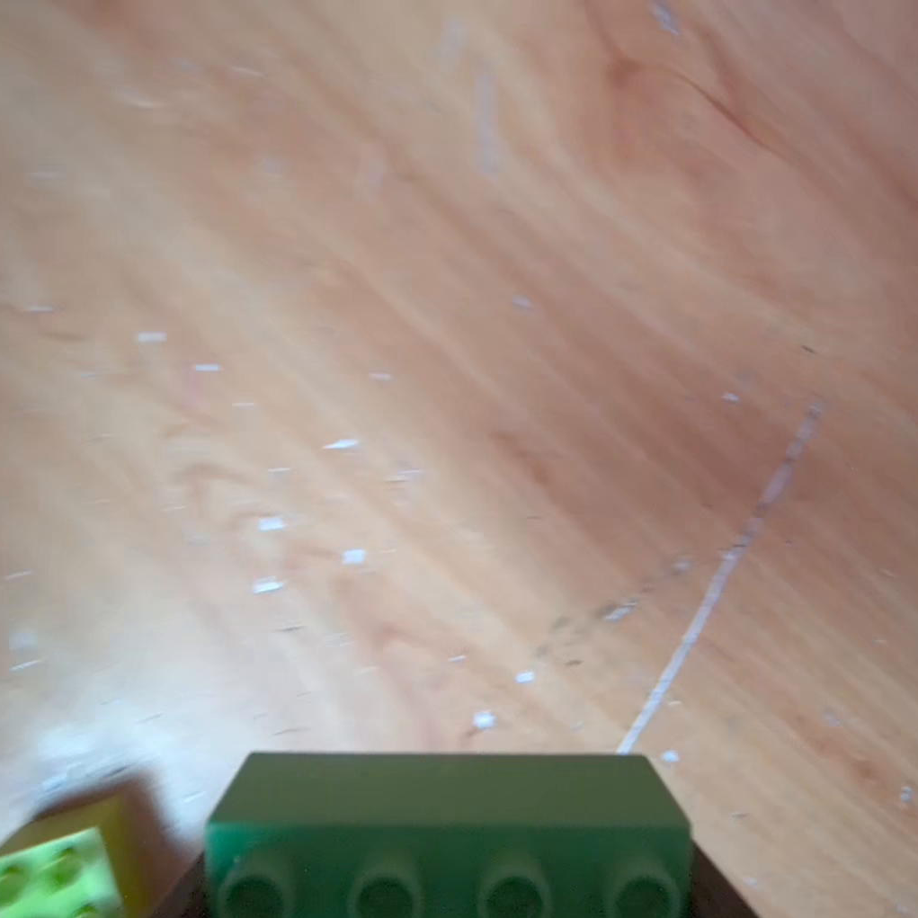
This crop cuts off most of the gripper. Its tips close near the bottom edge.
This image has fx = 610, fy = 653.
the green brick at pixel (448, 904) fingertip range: 0.029 metres
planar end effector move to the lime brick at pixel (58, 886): 0.114 metres to the left, then 0.075 metres down
